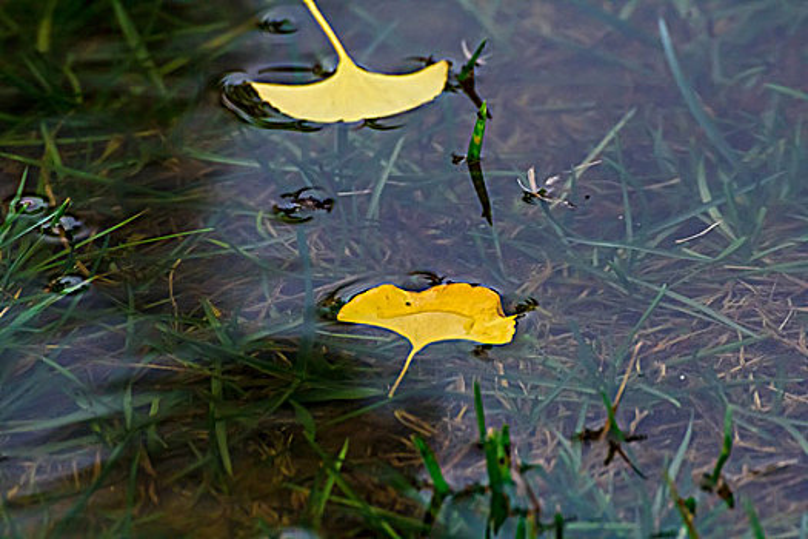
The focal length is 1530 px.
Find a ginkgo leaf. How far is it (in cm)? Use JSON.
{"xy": [433, 316], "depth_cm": 54.3}
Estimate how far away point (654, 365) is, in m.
0.54
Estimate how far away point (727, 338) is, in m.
0.55
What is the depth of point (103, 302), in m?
0.56
